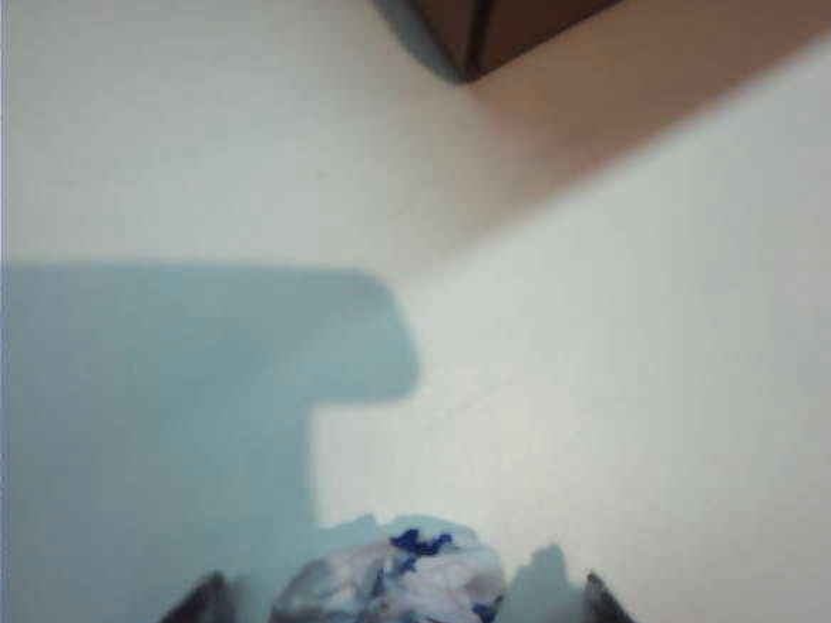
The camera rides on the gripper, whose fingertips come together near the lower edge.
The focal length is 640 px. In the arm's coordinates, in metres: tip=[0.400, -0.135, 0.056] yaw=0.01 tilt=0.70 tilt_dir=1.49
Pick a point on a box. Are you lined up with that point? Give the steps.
Box: at (484, 23)
Where the gripper would land if it went straight down: (404, 600)
Offset right in the picture ≈ 0.010 m
Offset up in the picture ≈ 0.092 m
Picture right, in the arm's axes = (cos(yaw), sin(yaw)) = (cos(0.01), sin(0.01)) = (1.000, 0.010)
Picture up, in the arm's axes = (-sin(yaw), cos(yaw)) = (-0.010, 1.000)
Move = offset right · picture right + offset up · picture up = 0.010 · (1.000, 0.010) + 0.092 · (-0.010, 1.000) = (0.009, 0.092) m
Target = tip + move = (0.400, -0.135) + (0.009, 0.092) = (0.409, -0.043) m
Distance to move = √(0.009² + 0.092²) = 0.092 m
Lined up (within 0.02 m)? 0.092 ≥ 0.02, so no
